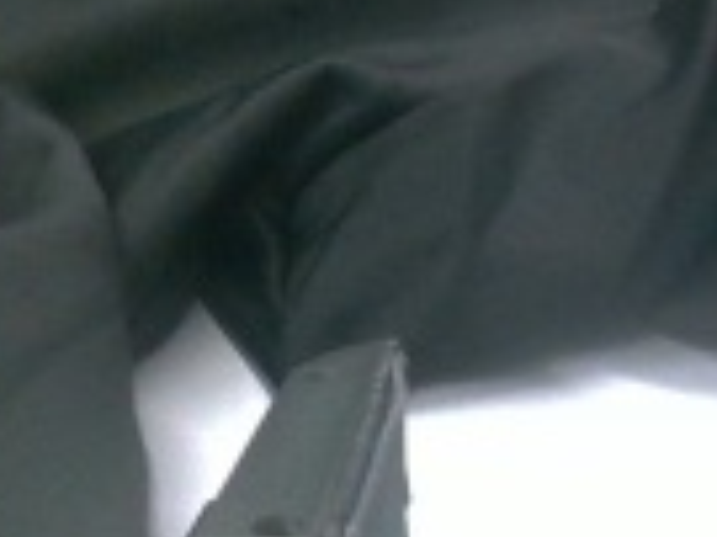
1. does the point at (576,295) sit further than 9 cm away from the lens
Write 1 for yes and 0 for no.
1
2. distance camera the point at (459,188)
15.7 cm
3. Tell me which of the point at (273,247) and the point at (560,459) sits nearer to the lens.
the point at (560,459)
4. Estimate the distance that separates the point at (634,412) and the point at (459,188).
3.9 cm
